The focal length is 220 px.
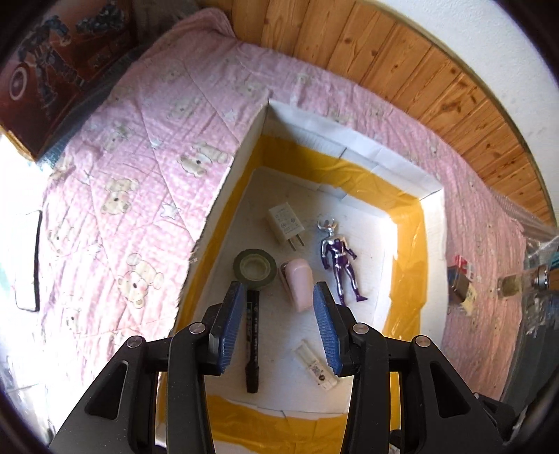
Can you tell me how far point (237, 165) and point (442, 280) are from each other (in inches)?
8.83

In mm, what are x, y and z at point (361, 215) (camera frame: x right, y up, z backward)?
(124, 24, -299)

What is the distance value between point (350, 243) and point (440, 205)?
5.23 inches

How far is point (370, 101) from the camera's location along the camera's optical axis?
0.397 m

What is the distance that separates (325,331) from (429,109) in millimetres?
591

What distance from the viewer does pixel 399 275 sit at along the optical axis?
244 mm

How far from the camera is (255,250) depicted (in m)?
0.246

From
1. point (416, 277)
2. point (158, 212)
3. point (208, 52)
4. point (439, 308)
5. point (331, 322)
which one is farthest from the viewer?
point (208, 52)

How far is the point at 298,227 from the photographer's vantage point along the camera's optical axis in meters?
0.253

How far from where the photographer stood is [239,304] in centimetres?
10.5

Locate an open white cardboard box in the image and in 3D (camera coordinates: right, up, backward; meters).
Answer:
[353,155], at (0.082, 0.081, -0.210)

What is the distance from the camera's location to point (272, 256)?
257 millimetres

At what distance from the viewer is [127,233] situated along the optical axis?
231mm

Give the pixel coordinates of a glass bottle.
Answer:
(517, 285)

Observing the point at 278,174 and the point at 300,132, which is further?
the point at 278,174

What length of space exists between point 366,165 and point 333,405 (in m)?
0.308

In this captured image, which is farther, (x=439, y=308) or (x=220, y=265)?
(x=220, y=265)

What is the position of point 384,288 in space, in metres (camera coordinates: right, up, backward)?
(0.149, -0.078, -0.265)

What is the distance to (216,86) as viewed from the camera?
328 mm
